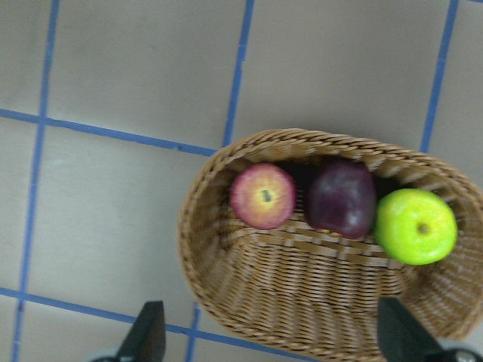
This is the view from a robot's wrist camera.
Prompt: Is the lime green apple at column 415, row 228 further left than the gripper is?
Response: Nope

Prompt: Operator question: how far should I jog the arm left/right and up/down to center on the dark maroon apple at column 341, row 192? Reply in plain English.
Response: Approximately 8.5 cm to the right and 2.7 cm up.

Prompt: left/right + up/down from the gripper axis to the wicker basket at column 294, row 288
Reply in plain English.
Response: To center the wicker basket at column 294, row 288 on the tool axis, the gripper moves 4.9 cm to the right and 10.0 cm down.

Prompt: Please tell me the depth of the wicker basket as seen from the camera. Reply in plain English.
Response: It's roughly 43.0 cm from the lens.

